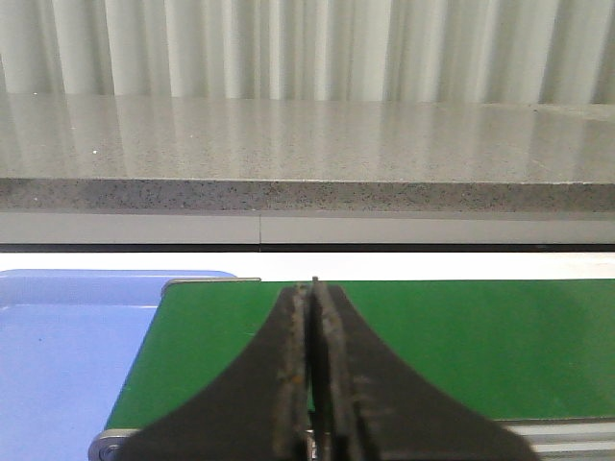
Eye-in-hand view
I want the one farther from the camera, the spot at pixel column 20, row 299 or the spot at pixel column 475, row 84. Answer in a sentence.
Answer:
The spot at pixel column 475, row 84 is further.
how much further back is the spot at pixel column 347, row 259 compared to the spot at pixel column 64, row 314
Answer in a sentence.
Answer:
I'd say 11.8 cm.
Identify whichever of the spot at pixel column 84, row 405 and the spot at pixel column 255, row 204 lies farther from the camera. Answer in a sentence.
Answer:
The farther one is the spot at pixel column 255, row 204.
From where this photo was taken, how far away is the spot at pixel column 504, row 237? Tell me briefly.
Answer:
Roughly 60.3 cm.
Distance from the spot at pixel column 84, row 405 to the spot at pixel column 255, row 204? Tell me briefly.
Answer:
roughly 28.4 cm
